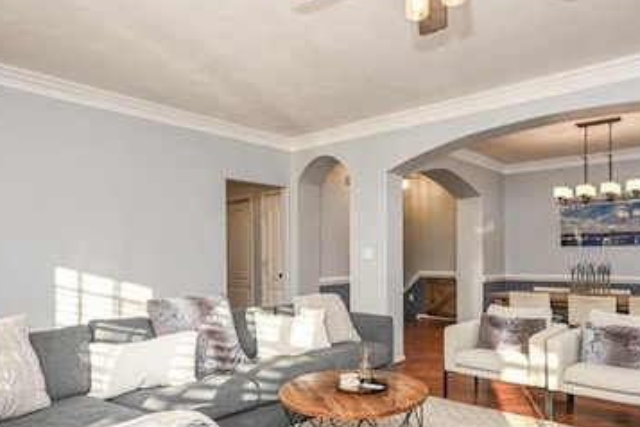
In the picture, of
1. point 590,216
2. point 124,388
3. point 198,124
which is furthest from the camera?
point 590,216

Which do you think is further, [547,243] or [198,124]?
[547,243]

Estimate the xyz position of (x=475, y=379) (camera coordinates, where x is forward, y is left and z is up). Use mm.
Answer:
(4244, -1435, -1524)

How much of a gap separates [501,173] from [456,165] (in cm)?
165

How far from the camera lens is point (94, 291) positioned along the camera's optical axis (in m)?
4.49

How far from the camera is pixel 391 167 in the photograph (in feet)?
17.6

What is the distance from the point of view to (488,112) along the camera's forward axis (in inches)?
184

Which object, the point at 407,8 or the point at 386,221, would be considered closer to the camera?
the point at 407,8

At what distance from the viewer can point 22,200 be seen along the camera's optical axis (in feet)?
13.7

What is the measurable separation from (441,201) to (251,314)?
6.28 meters

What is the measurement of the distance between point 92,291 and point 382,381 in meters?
2.94

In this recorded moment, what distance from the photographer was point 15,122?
13.9ft

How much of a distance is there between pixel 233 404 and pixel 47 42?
2836 millimetres

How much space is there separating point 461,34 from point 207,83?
2.18 meters

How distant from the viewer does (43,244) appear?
4.23 meters

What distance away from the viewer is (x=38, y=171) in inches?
169

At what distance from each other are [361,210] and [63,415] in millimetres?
3820

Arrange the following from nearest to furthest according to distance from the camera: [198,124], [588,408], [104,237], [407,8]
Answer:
[407,8] → [588,408] → [104,237] → [198,124]

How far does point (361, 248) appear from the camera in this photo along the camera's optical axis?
5620mm

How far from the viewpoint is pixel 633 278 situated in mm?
6867

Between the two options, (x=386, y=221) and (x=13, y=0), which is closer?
(x=13, y=0)

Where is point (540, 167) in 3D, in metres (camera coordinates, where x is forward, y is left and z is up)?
(7.88, -3.58, 0.71)

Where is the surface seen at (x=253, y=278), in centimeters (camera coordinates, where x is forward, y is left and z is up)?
(684, 91, -94)
